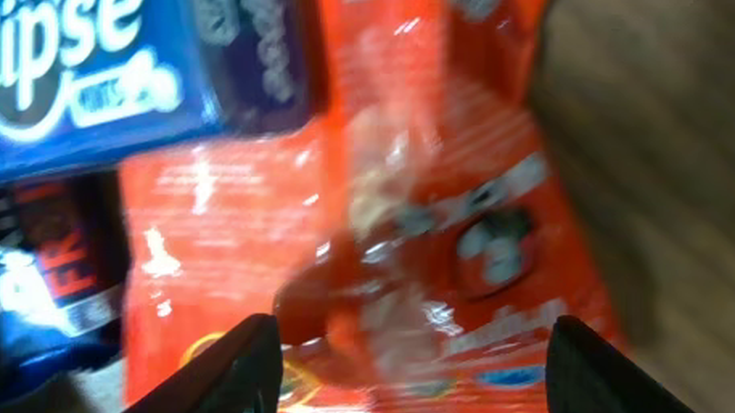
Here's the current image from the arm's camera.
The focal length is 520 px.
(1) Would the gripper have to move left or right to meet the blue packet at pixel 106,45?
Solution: Left!
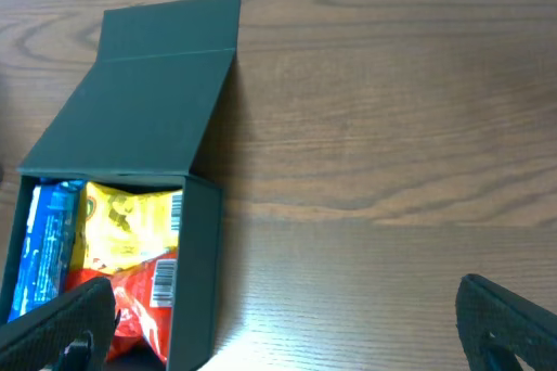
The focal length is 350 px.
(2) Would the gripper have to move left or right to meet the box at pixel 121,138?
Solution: Left!
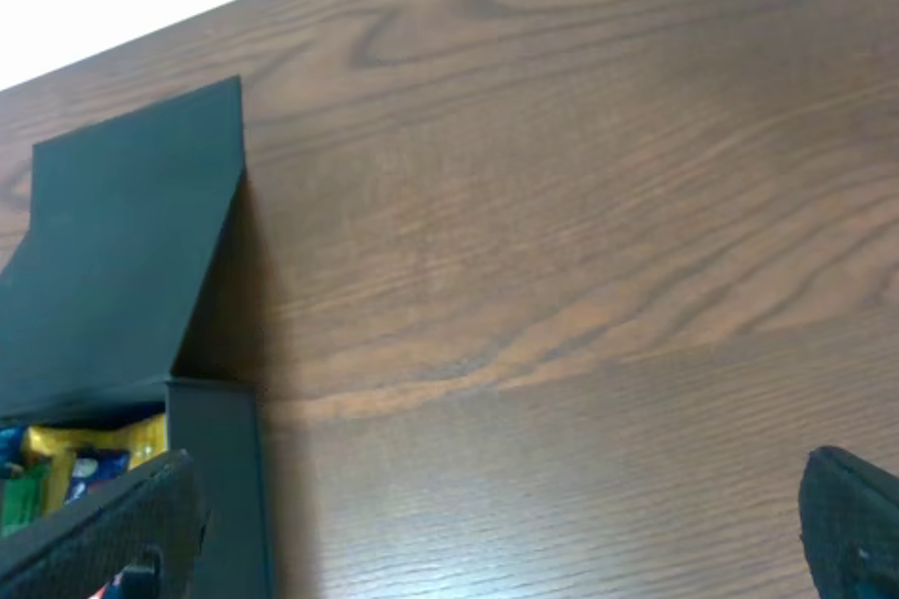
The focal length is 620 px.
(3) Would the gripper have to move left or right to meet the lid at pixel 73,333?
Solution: Left!
